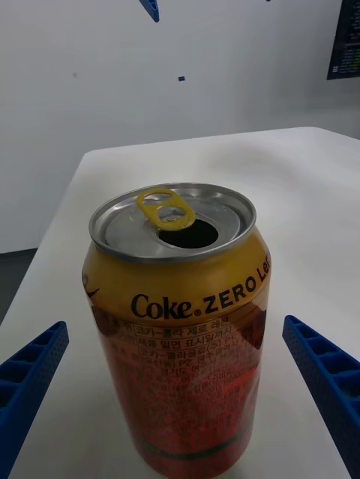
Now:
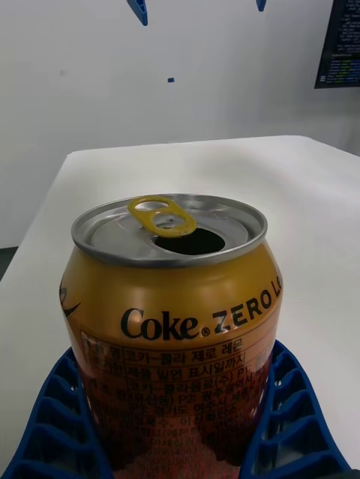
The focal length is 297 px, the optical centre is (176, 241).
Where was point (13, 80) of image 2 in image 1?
[29, 84]
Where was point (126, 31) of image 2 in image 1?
[137, 31]
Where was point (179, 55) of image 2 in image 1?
[190, 52]
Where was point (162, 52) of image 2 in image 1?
[172, 50]
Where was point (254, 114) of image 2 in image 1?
[266, 109]
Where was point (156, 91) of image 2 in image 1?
[167, 89]
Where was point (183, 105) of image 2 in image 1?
[194, 102]
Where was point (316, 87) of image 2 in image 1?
[328, 78]
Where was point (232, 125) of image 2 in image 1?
[243, 120]
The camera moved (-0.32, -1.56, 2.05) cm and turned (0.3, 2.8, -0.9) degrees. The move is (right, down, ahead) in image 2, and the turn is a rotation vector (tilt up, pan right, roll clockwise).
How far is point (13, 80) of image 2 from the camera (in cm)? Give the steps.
Match in image 1: (29, 84)
Lens distortion: too large to triangulate
Depth by eye ~ 131.9 cm
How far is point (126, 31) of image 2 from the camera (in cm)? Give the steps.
Match in image 1: (137, 31)
Lens distortion: too large to triangulate
Depth by eye ~ 129.0 cm
